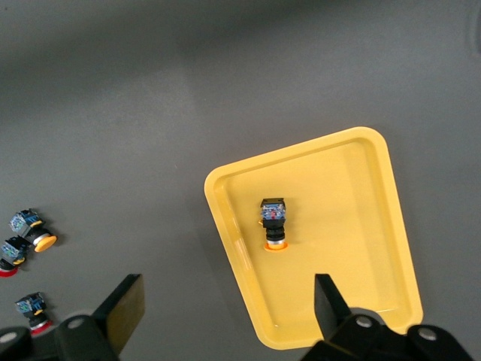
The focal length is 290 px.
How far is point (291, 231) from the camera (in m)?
0.467
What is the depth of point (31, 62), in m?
0.477
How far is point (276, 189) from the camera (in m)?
0.453
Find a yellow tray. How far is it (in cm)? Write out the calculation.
Location: (333, 180)
Edge pixels: (232, 267), (403, 224)
Apparent size = √((403 - 232)² + (267 - 224)²) = 176 px
Actual size ≈ 26.3 cm
Distance = focal length · actual size / apparent size = 290 · 26.3 / 176 = 43.3 cm
